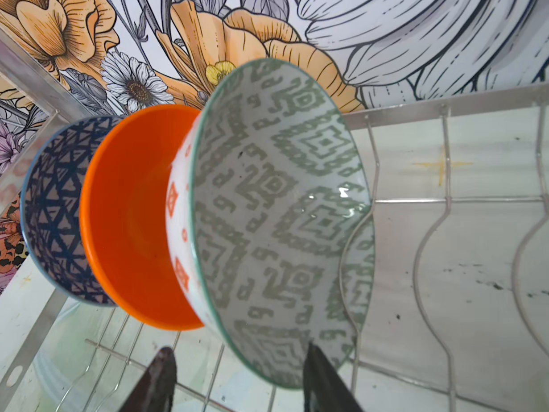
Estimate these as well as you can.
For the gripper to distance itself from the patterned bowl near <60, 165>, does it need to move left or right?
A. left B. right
B
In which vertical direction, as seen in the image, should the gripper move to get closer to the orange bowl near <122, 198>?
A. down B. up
B
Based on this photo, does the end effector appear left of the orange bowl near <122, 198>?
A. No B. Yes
A
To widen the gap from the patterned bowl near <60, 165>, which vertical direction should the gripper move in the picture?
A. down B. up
A
